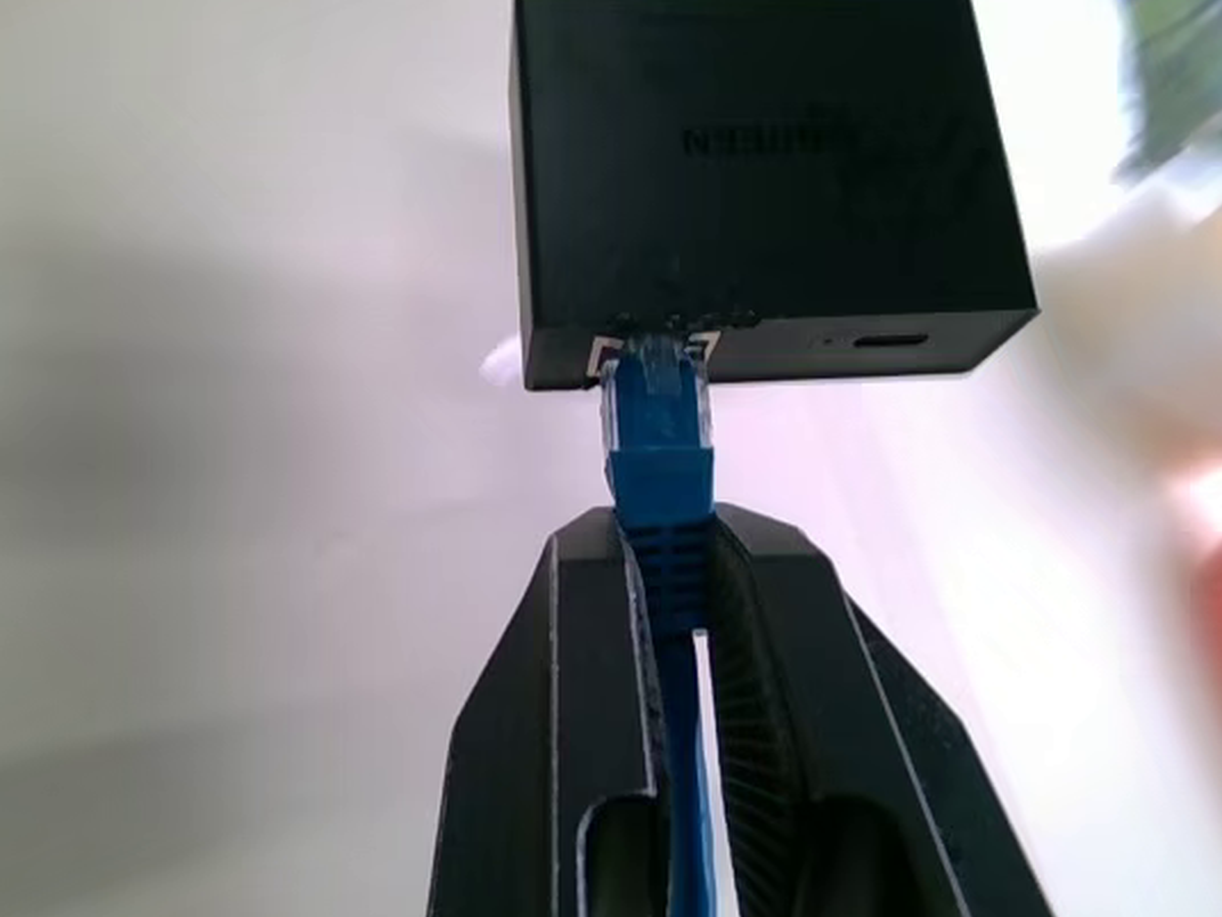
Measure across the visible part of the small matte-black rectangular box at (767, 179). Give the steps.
Actual span ≈ 5.2 cm
Endpoints: (517, 190), (1007, 170)
Apparent span = √((1007 − 517)² + (190 − 170)²) = 490 px
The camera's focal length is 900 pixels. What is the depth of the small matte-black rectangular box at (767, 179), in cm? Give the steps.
Distance = focal length × actual span / apparent span = 900 × 5.2 / 490 = 9.6 cm
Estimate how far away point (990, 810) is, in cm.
6.0
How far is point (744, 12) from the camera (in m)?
0.10
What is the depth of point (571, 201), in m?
0.09
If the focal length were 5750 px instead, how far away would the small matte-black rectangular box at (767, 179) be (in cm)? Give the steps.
Distance = focal length × actual span / apparent span = 5750 × 5.2 / 490 = 61.0 cm
